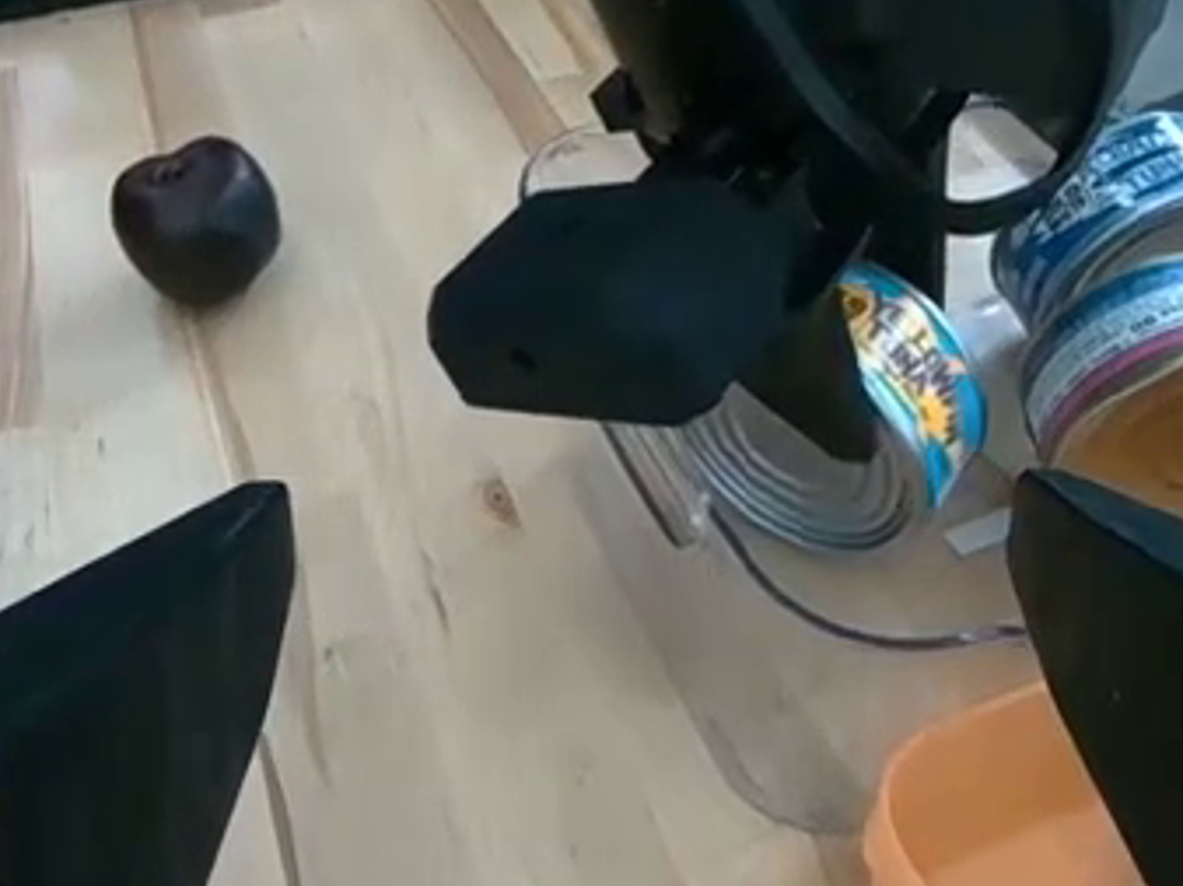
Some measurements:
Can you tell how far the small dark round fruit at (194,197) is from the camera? 38.2 centimetres
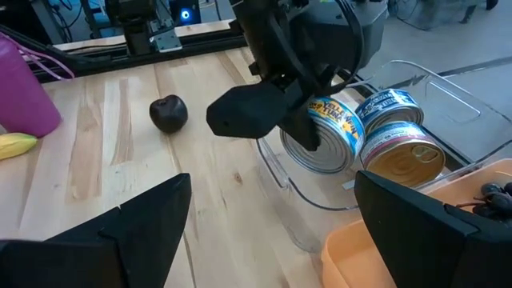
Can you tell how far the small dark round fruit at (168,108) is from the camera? 38.2 centimetres
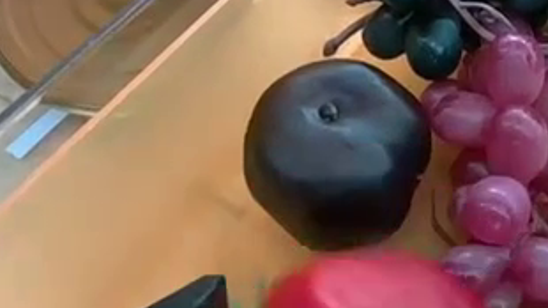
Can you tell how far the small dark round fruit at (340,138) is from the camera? 15.4 centimetres
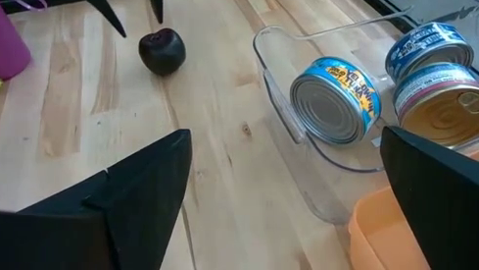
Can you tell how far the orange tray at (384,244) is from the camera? 26.1 centimetres
